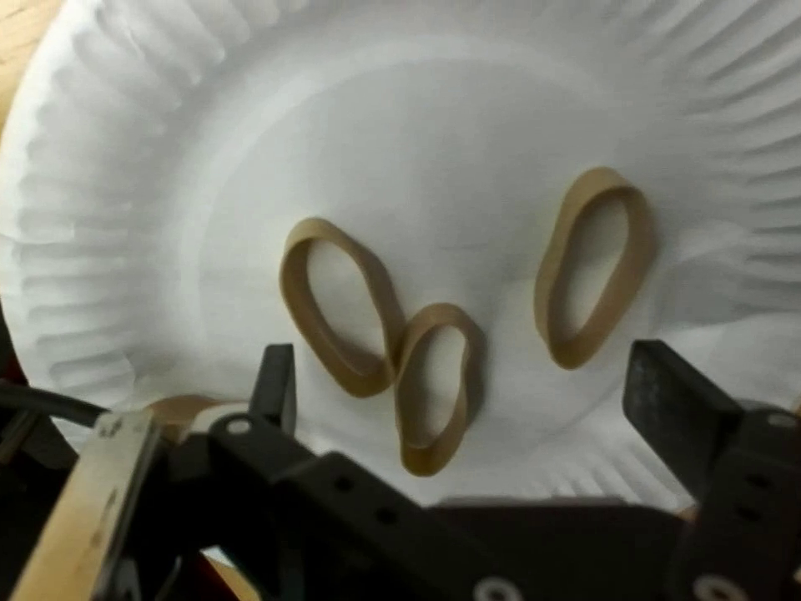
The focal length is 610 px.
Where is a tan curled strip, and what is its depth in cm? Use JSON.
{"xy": [601, 186], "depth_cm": 15.5}
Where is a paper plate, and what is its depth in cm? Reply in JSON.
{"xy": [219, 119], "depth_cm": 14.7}
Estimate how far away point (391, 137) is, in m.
0.153
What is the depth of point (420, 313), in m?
0.177
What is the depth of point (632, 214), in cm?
16.2
